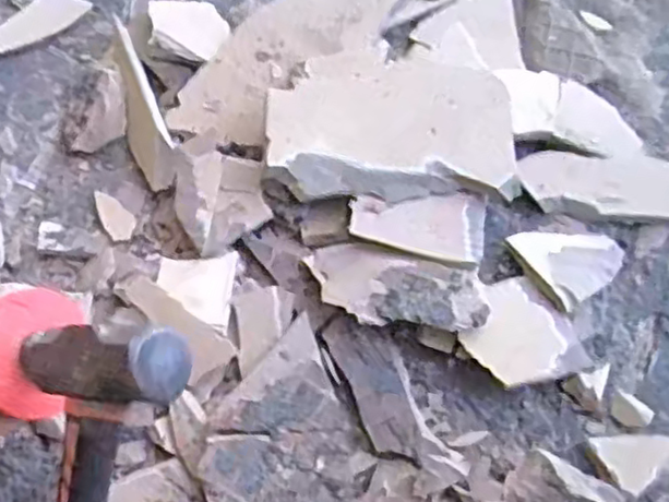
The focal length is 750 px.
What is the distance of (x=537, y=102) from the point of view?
61.6 centimetres

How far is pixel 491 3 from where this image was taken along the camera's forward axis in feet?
2.130

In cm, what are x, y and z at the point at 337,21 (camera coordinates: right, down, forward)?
(0.2, -19.1, 62.5)

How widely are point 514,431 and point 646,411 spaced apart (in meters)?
0.093

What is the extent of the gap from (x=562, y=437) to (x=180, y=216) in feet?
1.077

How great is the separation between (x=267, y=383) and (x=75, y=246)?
0.609ft

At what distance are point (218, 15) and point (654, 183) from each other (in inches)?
14.97

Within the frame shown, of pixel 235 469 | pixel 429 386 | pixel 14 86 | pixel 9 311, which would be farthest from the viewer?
pixel 14 86

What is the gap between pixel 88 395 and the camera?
36.0cm

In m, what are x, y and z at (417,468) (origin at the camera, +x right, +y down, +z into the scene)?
(0.058, 0.154, 0.531)

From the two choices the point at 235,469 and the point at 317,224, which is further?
the point at 317,224

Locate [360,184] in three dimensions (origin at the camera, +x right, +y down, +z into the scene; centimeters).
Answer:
(1.9, -5.0, 57.0)

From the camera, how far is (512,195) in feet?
1.903

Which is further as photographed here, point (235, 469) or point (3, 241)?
point (3, 241)

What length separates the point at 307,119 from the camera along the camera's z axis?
0.581 metres

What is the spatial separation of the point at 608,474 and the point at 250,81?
0.403m

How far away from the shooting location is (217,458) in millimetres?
508

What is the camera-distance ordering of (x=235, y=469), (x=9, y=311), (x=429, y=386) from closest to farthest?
1. (x=9, y=311)
2. (x=235, y=469)
3. (x=429, y=386)

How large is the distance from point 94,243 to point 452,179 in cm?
28.1

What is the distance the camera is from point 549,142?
61.3cm

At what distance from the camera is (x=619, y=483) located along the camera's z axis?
0.541m

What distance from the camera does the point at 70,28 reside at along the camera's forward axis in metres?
0.632

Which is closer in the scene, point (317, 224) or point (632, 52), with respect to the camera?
point (317, 224)
